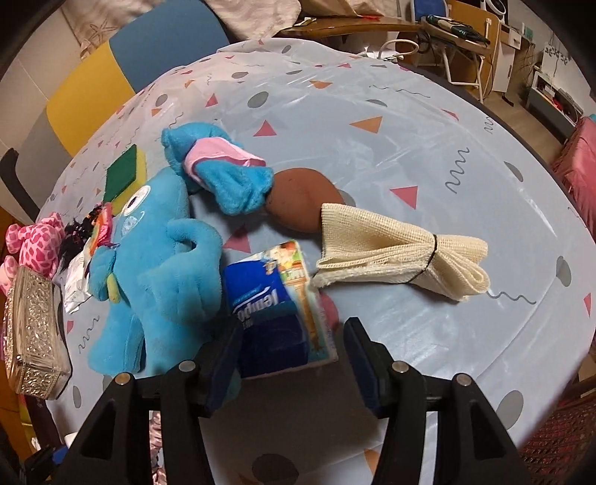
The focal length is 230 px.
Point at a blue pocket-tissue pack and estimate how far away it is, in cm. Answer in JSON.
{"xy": [270, 293], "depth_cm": 12.3}
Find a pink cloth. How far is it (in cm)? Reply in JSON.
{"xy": [216, 147], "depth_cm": 14.8}
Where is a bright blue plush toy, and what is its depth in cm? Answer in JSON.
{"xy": [160, 268], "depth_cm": 11.2}
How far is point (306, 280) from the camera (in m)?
0.122
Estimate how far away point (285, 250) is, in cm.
13.1
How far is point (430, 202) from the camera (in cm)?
15.7
